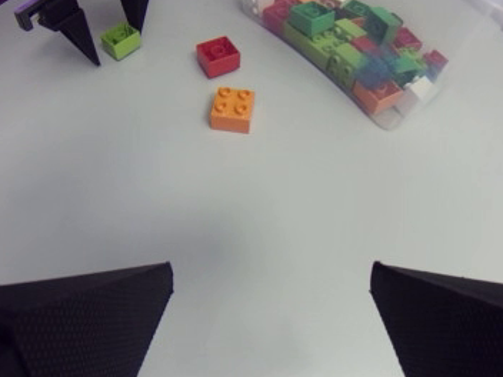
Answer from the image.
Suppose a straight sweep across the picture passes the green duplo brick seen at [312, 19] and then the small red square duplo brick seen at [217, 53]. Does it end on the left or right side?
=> Left.
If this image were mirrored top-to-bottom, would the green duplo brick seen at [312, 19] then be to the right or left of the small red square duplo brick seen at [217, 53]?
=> Right.
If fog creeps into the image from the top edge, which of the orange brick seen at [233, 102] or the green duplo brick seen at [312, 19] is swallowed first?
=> The green duplo brick.
